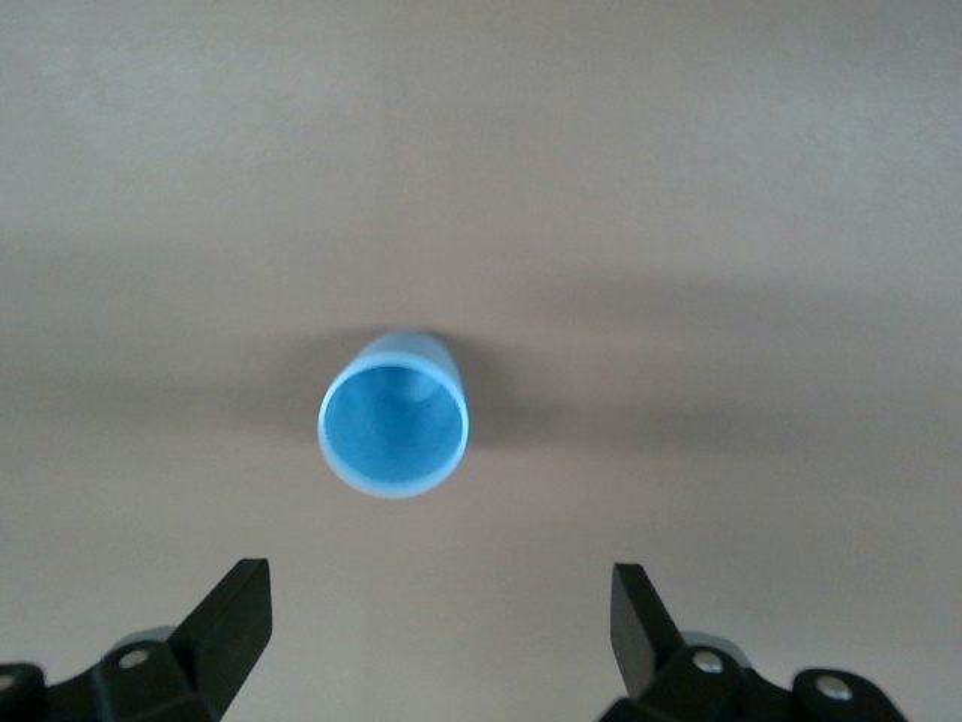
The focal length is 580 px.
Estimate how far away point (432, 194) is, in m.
0.368
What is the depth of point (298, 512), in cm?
43.4
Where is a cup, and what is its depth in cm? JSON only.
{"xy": [393, 414], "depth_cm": 39.3}
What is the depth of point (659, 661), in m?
0.112
